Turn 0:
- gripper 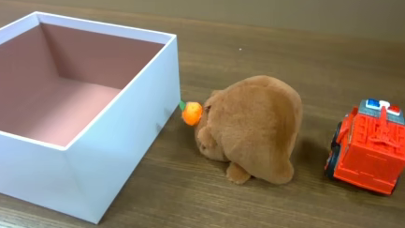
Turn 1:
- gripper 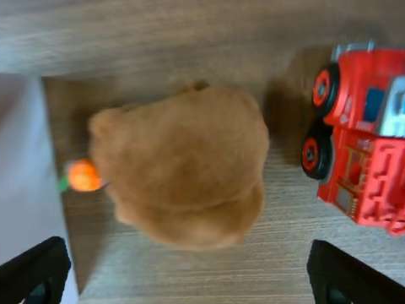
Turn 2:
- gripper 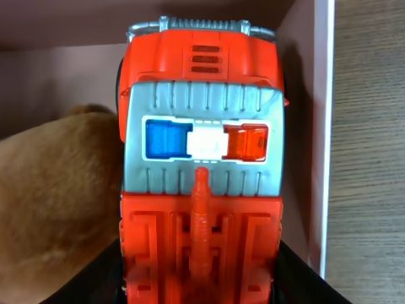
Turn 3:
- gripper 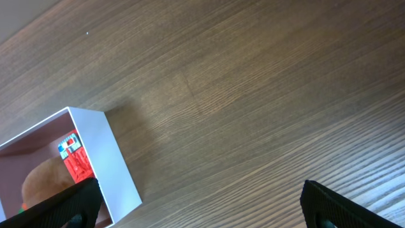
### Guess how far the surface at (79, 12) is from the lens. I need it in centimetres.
43.6 cm

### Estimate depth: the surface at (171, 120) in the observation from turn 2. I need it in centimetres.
6.9 cm

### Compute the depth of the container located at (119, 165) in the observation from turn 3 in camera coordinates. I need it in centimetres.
37.2 cm

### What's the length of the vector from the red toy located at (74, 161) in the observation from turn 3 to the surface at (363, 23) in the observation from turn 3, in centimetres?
52.9 cm

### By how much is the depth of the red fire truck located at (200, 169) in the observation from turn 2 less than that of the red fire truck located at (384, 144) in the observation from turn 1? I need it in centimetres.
6.6 cm

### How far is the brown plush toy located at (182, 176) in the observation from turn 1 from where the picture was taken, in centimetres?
12.6 cm

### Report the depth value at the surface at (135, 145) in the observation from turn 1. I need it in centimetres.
13.2 cm

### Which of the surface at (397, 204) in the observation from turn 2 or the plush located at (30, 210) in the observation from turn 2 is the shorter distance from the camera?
The plush located at (30, 210) in the observation from turn 2

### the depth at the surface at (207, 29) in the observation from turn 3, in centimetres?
38.8 cm

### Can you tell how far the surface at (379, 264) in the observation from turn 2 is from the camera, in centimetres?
18.2 cm

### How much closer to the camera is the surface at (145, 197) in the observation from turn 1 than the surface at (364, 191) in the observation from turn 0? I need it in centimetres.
15.4 cm

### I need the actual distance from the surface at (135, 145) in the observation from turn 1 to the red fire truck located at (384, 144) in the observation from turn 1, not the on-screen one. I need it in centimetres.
12.1 cm

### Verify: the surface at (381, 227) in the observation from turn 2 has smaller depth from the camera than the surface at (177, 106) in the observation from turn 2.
No

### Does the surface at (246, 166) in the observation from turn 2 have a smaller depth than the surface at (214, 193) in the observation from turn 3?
Yes

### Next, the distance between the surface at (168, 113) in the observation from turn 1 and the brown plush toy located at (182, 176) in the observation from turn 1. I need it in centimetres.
3.2 cm

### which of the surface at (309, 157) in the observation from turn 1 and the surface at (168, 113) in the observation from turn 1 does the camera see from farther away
The surface at (309, 157) in the observation from turn 1

